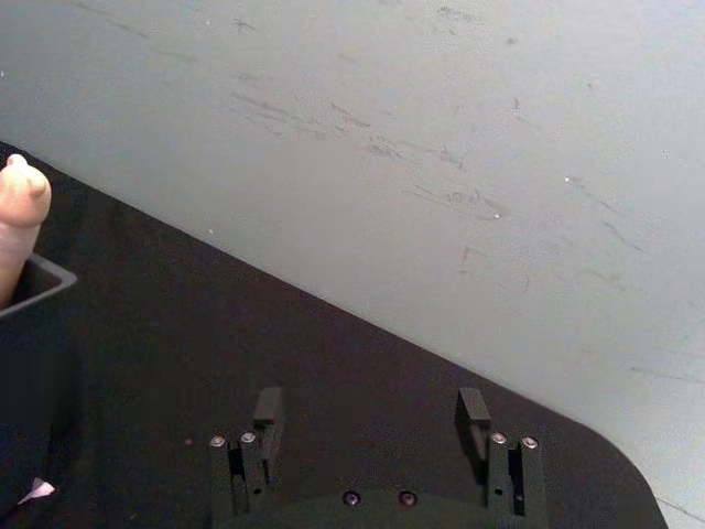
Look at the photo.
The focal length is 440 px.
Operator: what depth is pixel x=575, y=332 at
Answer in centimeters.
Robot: Somewhere near 40.5 cm.
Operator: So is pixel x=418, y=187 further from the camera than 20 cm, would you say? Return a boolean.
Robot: True
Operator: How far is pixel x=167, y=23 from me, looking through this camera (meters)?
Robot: Roughly 0.406 m from the viewpoint.
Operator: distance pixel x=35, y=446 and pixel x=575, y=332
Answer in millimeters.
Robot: About 412 mm apart.
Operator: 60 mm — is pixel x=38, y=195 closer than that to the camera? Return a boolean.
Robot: False
